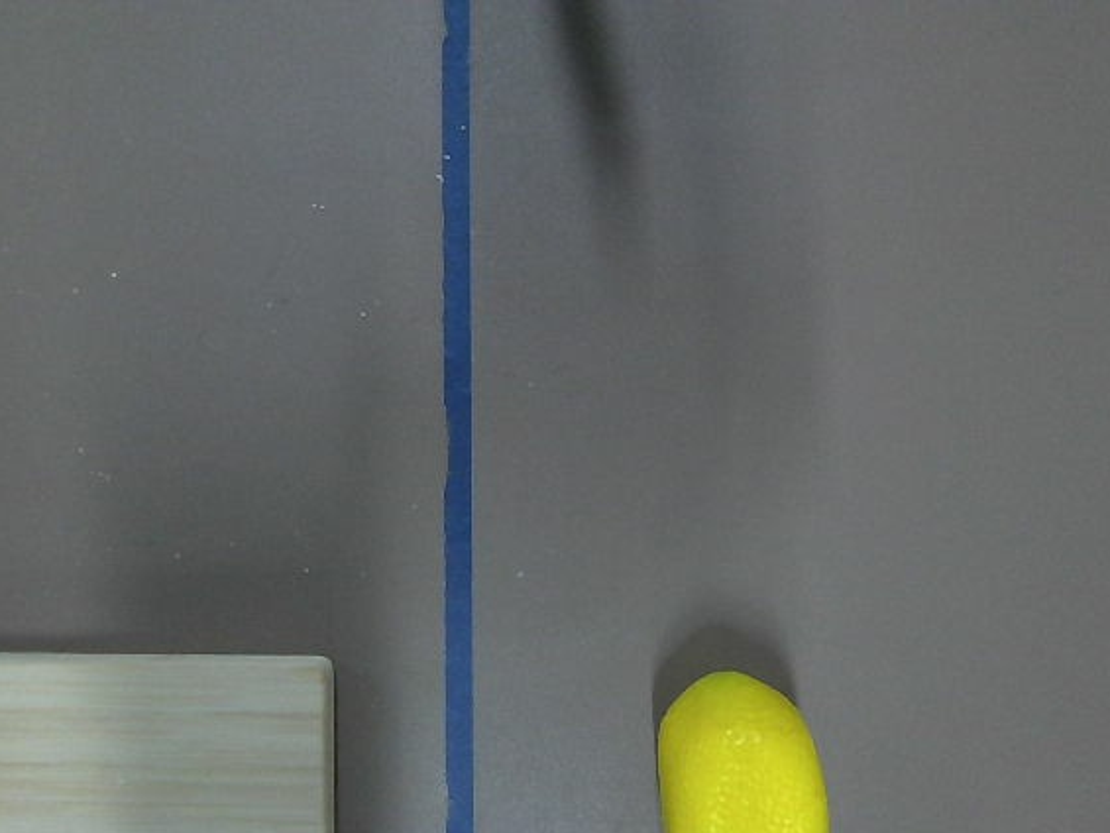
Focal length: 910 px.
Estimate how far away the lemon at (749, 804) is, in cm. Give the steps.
Real span ≈ 5.3 cm
Edge pixels: (660, 815), (828, 796)
Span in pixels = √((828 - 660)² + (815 - 796)²) = 169 px
Depth = focal length · real span / span in pixels = 910 · 5.3 / 169 = 28.5 cm
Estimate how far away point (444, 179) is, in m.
0.327
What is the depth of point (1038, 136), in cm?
32.3
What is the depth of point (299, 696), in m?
0.316
